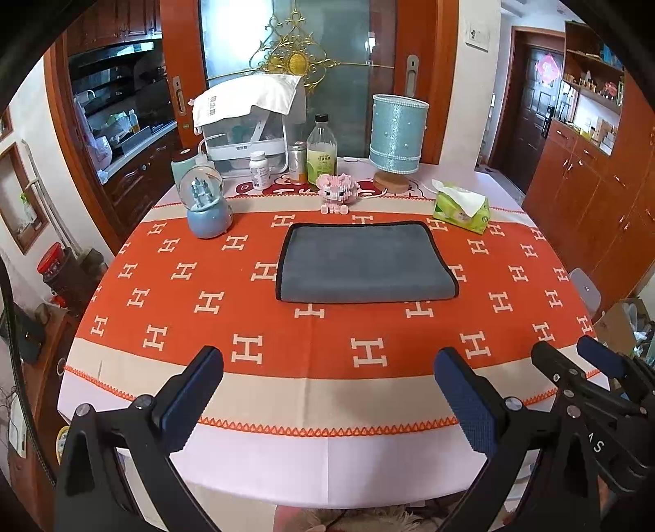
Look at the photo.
(1) What is the true 3D distance from pixel 147,190 to pixel 184,466 (centimeters)?
Solution: 179 centimeters
(2) What is the true 3D distance from pixel 278,406 to pixel 283,128 (centimeters)?
Solution: 64 centimeters
(3) What is the true 3D distance from pixel 329,94 to pixel 431,343 (centimeters)?
Solution: 76 centimeters
(4) Which of pixel 380,438 and pixel 329,94 is at the front, depth-wise?
Solution: pixel 380,438
(5) How far back from the lens is pixel 431,343 (centimeters)?
Solution: 34 centimeters
(6) Find which of pixel 283,128 and pixel 278,406 lies farther from the camera.
Solution: pixel 283,128
